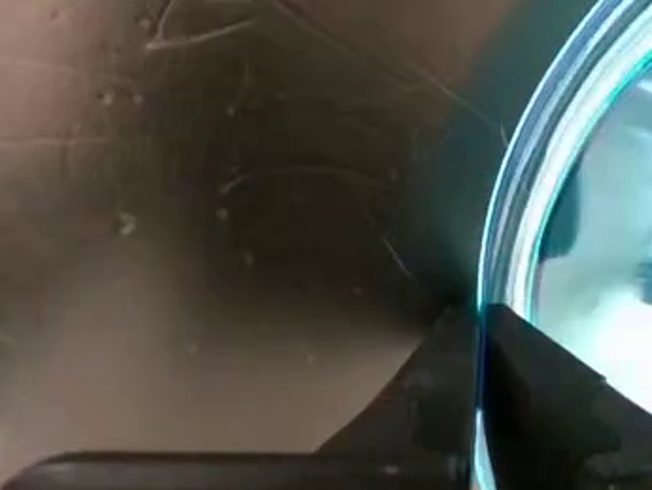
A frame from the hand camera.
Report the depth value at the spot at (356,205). 0.105 meters.
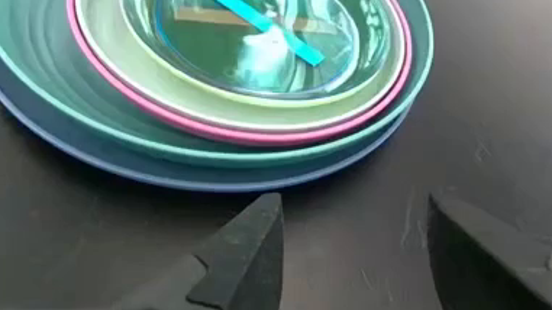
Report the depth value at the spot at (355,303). 0.209 meters.
